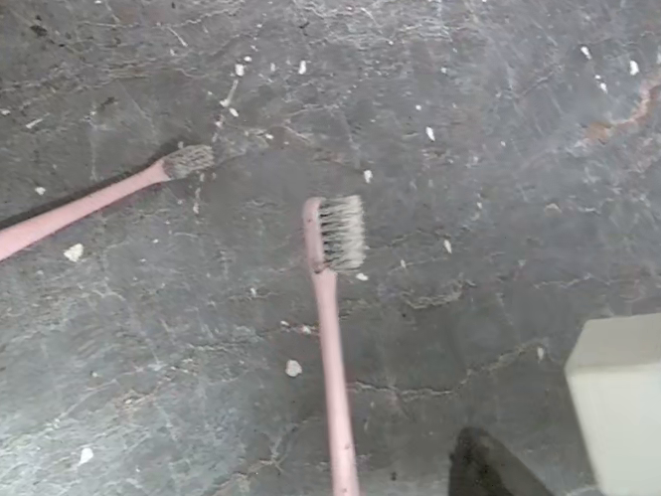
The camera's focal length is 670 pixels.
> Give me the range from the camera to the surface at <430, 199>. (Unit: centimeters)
Approx. 37.6 cm.
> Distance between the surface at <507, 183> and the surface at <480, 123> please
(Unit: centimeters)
Approx. 3.5 cm.
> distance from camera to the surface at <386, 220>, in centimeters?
Approx. 35.7 cm.
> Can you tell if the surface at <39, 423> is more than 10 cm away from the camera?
Yep.
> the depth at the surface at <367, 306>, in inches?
Approx. 13.6 in.
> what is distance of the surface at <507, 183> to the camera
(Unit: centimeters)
Approx. 41.0 cm.
